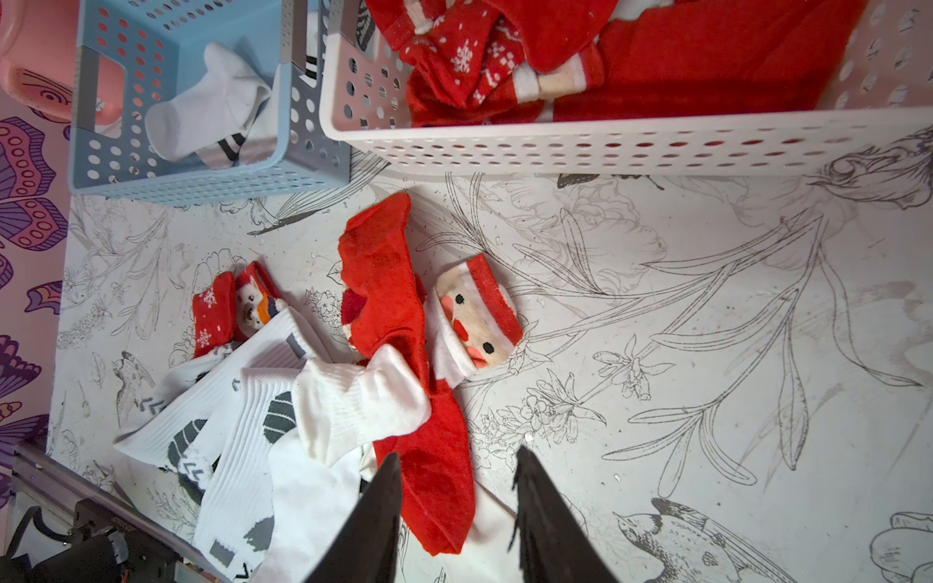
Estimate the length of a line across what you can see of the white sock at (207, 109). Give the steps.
True span ≈ 14.5 cm
Endpoints: (163, 158), (248, 65)
Span in the image = √((248 - 163)² + (158 - 65)²) = 126 px
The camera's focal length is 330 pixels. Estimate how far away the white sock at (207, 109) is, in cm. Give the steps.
Distance = focal length · true span / span in the image = 330 · 14.5 / 126 = 38.0 cm
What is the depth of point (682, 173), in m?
0.207
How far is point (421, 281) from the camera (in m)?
0.274
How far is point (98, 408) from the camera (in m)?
0.445
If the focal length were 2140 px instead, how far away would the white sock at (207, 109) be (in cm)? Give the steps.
Distance = focal length · true span / span in the image = 2140 · 14.5 / 126 = 246.3 cm
